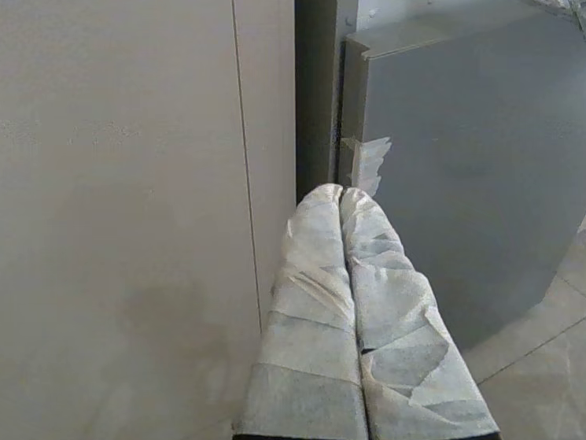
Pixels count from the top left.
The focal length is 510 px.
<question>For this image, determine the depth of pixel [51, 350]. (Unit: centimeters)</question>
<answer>57.6 cm</answer>
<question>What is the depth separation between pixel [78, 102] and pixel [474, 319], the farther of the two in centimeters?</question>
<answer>60.4 cm</answer>
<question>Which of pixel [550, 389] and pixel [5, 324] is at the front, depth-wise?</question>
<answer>Pixel [5, 324]</answer>
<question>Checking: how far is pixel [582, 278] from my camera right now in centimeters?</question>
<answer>125.7 cm</answer>
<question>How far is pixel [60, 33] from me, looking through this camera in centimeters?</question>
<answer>39.4 cm</answer>
